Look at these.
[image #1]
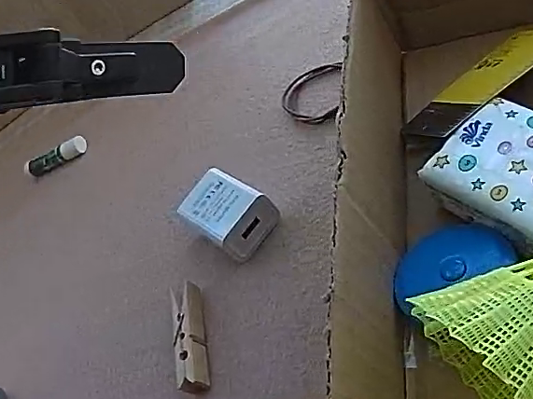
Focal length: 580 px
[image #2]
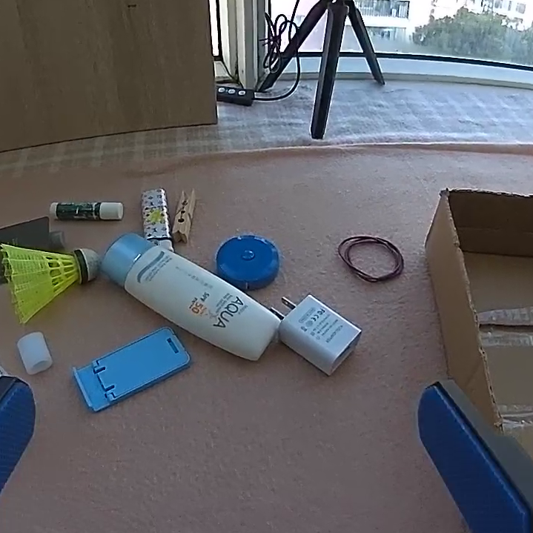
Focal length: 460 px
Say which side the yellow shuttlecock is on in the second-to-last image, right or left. Right
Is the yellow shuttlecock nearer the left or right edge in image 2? Left
